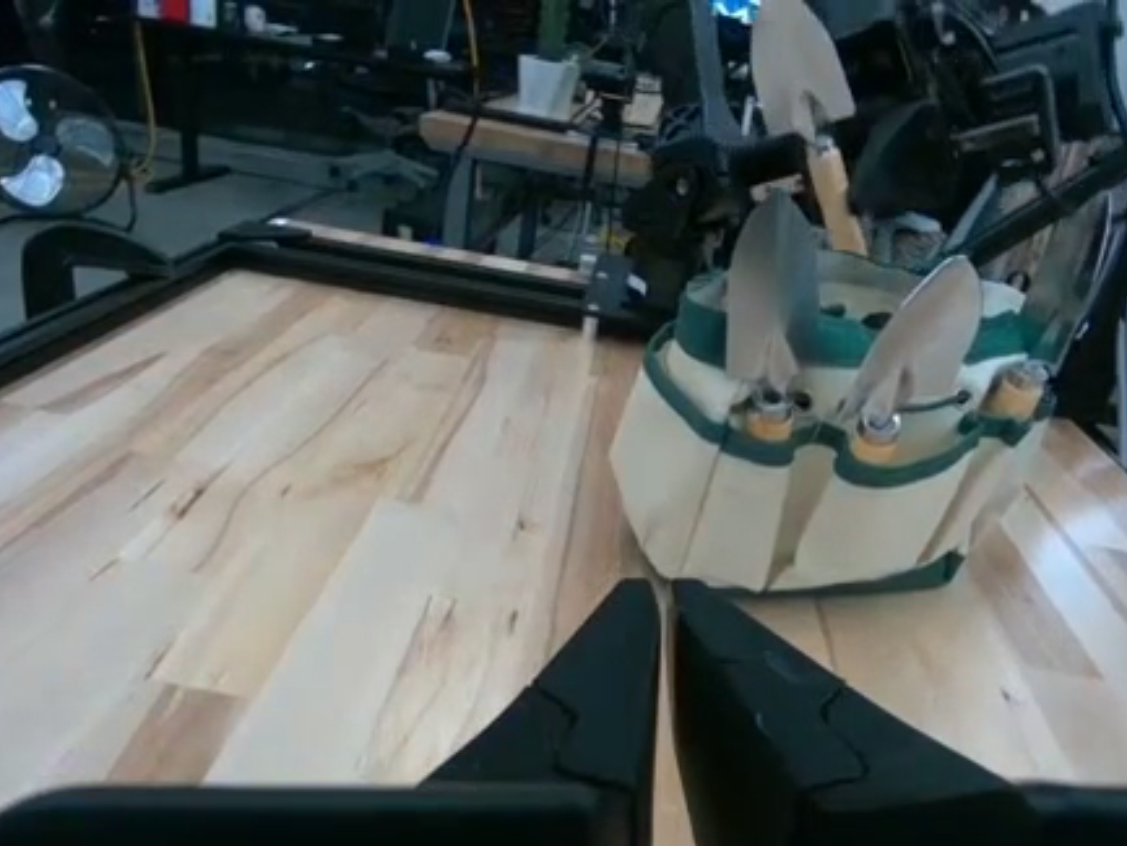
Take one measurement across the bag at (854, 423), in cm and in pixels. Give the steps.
Actual span ≈ 19.3 cm
Endpoints: (620, 423), (1039, 423)
Span in pixels = 1039 − 620 = 419 px
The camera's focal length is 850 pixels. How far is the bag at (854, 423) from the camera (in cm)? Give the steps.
Depth = focal length × actual span / span in pixels = 850 × 19.3 / 419 = 39.2 cm
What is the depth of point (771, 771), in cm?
6.3
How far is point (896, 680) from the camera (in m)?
0.382
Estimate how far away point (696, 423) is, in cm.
35.4
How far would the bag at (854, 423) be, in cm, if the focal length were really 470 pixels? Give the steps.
Depth = focal length × actual span / span in pixels = 470 × 19.3 / 419 = 21.6 cm
